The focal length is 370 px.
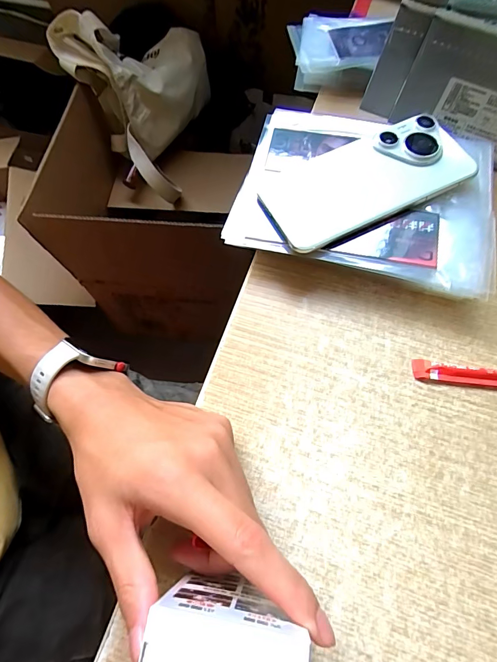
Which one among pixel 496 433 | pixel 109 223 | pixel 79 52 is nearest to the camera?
pixel 496 433

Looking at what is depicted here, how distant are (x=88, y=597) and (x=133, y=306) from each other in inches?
25.51

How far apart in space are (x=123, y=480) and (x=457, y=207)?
0.285 meters

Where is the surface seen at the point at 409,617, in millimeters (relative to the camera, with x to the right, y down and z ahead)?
(87, 155, 202)

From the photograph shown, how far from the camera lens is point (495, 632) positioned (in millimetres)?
197

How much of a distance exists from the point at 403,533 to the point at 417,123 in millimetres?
289

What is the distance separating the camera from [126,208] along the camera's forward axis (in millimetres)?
936

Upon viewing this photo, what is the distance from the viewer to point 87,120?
88.6cm

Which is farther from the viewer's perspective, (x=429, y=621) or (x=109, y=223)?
(x=109, y=223)

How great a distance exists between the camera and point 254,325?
10.86 inches

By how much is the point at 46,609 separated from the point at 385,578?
1.037 ft

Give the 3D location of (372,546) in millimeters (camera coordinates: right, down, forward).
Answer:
(71, 125, 216)

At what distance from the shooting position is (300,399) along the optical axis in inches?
9.94

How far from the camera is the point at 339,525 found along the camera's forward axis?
221 mm

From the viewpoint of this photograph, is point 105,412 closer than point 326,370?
Yes

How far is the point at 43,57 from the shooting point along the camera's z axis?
106.1 cm

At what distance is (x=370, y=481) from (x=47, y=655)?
1.089 feet

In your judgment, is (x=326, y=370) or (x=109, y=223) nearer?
(x=326, y=370)

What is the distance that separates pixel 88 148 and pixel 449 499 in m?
0.991

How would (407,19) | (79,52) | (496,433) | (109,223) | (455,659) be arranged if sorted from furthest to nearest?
(79,52), (109,223), (407,19), (496,433), (455,659)

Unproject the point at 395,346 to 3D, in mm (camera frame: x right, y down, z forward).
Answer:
(104, 11, 263)

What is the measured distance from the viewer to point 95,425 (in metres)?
0.217

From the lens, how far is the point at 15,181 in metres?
1.070
